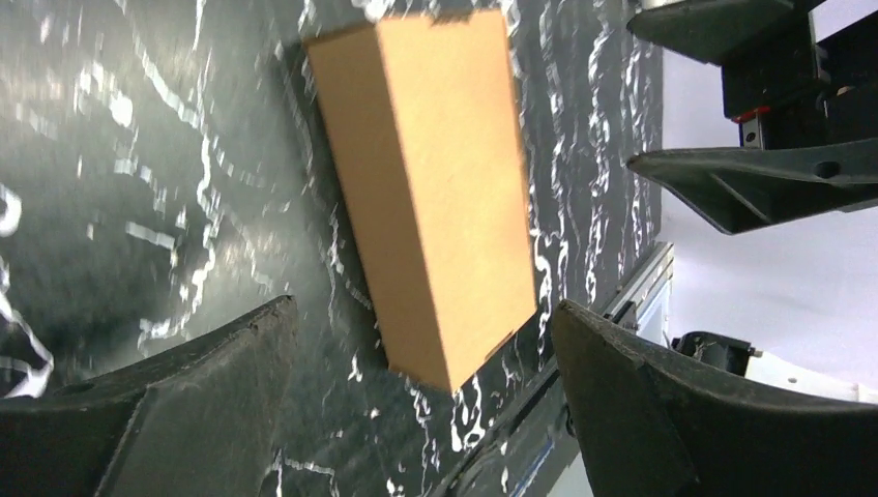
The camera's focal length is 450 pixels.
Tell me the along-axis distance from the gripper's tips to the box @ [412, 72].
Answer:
9.3 cm
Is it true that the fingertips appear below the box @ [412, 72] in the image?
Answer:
yes
